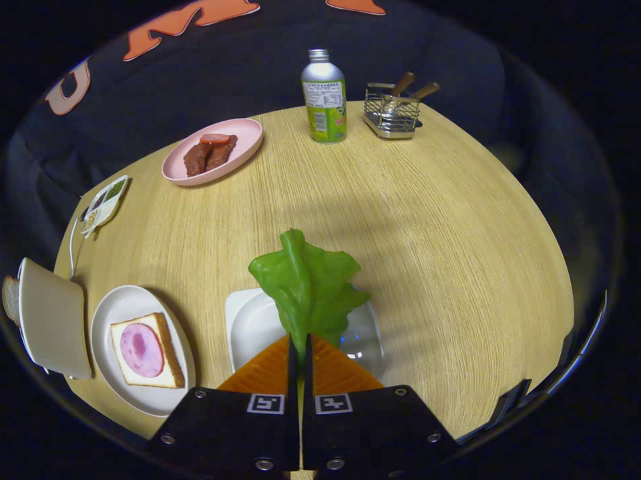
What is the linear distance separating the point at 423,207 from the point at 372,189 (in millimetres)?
69

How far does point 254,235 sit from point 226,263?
50 millimetres

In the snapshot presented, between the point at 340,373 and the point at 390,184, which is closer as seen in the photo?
the point at 340,373

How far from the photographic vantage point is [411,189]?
0.839 ft

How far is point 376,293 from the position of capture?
200 mm

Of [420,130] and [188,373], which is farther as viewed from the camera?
[420,130]

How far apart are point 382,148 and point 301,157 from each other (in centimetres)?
12.7

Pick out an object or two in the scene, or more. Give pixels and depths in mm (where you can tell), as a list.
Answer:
- floppy green lettuce leaf [309, 286]
- ham-topped bread slice [145, 352]: 147 mm

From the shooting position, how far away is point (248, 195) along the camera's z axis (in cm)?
28.2

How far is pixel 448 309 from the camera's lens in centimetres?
18.1

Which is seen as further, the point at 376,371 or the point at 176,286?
the point at 176,286

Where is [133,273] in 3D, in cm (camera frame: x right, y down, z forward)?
(-27.7, 5.5, 23.6)

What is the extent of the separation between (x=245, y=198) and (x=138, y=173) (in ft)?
1.26

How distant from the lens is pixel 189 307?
0.21m

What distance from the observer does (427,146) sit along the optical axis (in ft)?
0.99

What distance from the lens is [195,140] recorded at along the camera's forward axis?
370 mm

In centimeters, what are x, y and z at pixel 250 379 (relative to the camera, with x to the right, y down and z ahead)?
(-3.2, 7.6, 8.0)

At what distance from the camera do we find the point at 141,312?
7.42 inches
